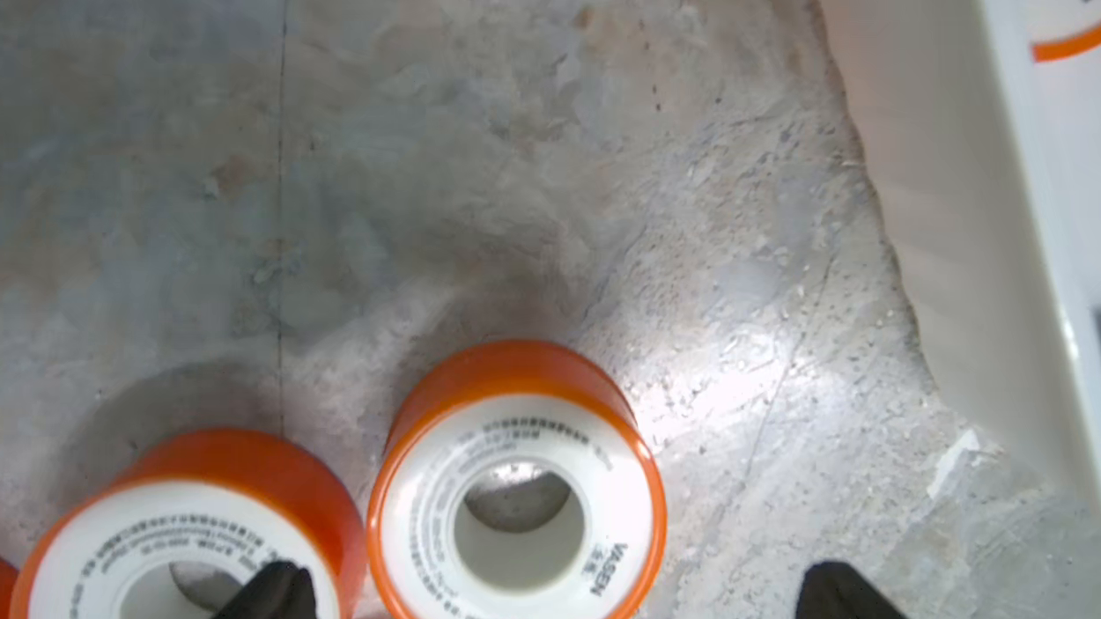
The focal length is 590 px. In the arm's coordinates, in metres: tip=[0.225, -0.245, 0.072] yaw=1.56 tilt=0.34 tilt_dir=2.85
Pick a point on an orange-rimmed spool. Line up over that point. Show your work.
Orange-rimmed spool: at (511, 604)
Where the gripper would land: (539, 443)
Offset right in the image: about -0.008 m
Offset up in the image: about -0.042 m
Image right, in the arm's axes = (cos(yaw), sin(yaw)) = (cos(1.56), sin(1.56)) = (0.011, 1.000)
Image up, in the arm's axes = (-sin(yaw), cos(yaw)) = (-1.000, 0.011)
Move = offset right * image right + offset up * image up = -0.008 * (0.011, 1.000) + (-0.042) * (-1.000, 0.011) = (0.042, -0.008) m
Target = tip + move = (0.225, -0.245) + (0.042, -0.008) = (0.267, -0.253) m
Length of the move = sqrt(0.042^2 + (-0.008)^2) = 0.043 m
Lined up before moving (within 0.02 m)? 0.043 >= 0.02, so no
